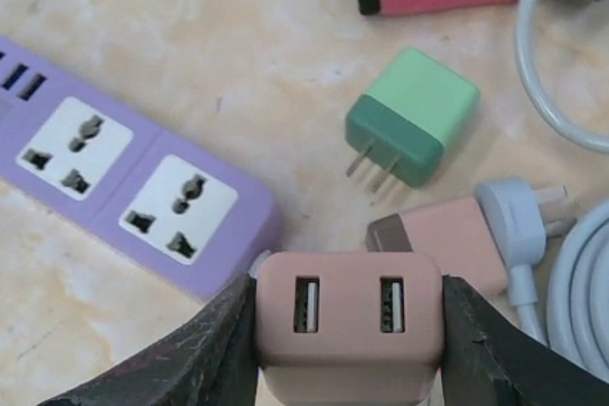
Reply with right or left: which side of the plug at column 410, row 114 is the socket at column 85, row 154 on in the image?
left
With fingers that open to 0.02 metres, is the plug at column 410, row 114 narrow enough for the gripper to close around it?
no
